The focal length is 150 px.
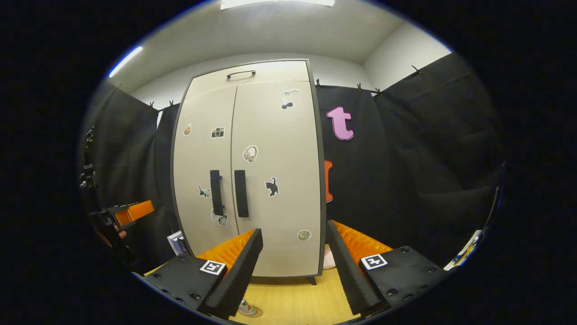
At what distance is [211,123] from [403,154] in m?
1.154

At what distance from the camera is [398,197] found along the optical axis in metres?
0.843

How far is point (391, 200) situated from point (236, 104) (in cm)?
124.5

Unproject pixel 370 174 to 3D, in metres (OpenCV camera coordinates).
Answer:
(0.612, 0.072, 0.965)

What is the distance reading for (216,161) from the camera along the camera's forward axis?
44.8 cm

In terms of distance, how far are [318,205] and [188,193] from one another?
0.481 metres

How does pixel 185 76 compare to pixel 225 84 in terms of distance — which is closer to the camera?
pixel 225 84

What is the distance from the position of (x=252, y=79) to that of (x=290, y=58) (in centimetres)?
20.6

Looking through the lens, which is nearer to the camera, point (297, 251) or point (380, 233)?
point (297, 251)

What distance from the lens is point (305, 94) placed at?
0.450 meters

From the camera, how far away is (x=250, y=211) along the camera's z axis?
0.443 m

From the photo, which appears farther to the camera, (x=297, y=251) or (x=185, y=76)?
(x=185, y=76)

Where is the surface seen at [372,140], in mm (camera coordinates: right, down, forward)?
(635, -225, 960)

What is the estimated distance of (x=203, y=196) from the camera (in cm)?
44.9

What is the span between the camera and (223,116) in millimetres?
451

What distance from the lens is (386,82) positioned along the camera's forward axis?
40.41 inches

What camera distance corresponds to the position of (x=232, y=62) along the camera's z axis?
132.3 centimetres

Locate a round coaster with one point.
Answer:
[256, 311]

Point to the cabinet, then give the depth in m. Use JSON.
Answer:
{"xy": [252, 171], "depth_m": 0.446}
